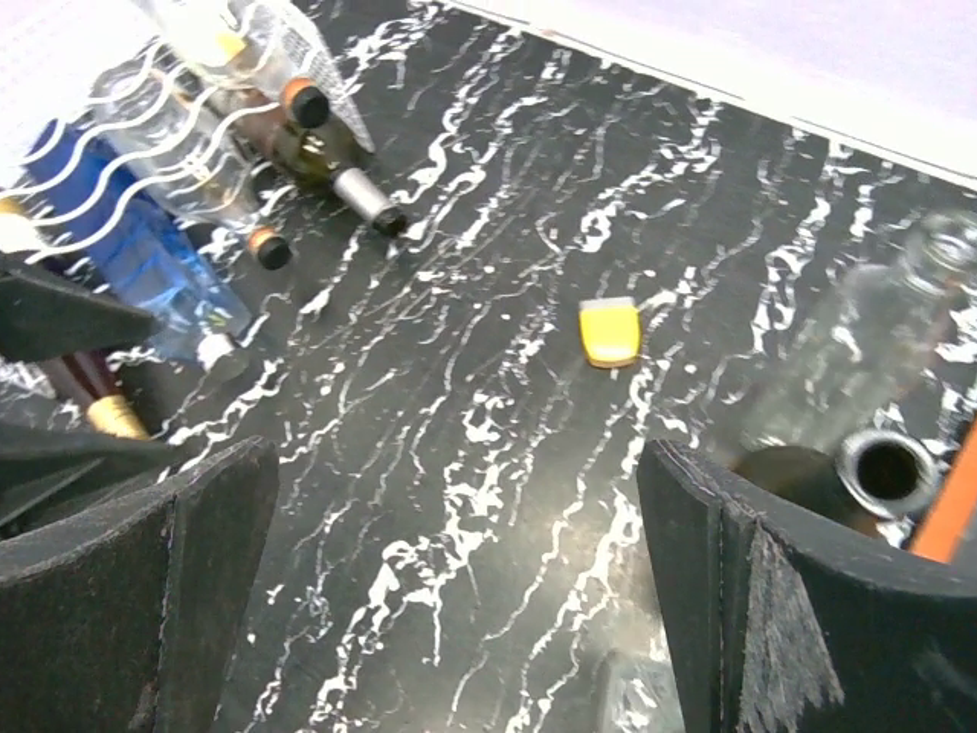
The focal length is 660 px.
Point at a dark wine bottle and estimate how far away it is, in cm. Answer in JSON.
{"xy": [77, 373], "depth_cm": 53.1}
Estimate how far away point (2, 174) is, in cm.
66.2
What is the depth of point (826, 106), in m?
0.581
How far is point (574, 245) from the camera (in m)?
0.576
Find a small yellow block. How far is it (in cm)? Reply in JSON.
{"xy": [608, 313], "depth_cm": 52.4}
